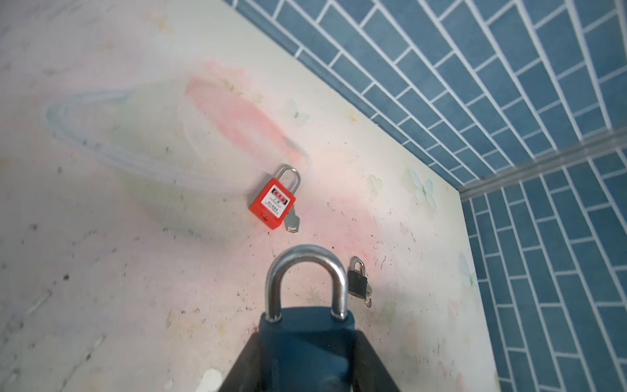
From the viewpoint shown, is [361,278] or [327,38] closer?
[361,278]

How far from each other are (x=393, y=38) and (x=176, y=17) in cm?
33.9

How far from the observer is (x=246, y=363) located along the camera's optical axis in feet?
0.244

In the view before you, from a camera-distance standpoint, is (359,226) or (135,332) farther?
(359,226)

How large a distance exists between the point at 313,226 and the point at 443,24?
1.246 feet

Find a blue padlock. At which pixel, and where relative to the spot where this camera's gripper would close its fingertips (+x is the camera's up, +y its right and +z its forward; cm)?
[305,353], offset (0.3, 0.1, -1.2)

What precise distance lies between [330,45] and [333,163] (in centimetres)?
21.6

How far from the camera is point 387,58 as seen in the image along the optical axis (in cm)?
41.4

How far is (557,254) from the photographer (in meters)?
0.513

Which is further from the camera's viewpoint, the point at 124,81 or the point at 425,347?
the point at 425,347

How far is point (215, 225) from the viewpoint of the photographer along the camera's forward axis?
0.235 metres

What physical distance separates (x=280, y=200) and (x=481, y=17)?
42.0 cm

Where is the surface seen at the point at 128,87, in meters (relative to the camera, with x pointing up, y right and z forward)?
(0.122, -0.181, 0.226)

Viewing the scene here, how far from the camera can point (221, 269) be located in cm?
22.6

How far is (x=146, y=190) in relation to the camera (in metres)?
0.208

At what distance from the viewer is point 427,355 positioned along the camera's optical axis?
1.212ft

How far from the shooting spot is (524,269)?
551mm

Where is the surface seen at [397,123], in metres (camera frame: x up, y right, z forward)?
(0.206, 0.227, 0.538)
